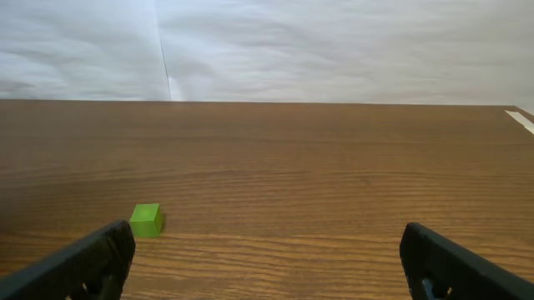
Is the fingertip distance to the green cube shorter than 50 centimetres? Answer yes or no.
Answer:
Yes.
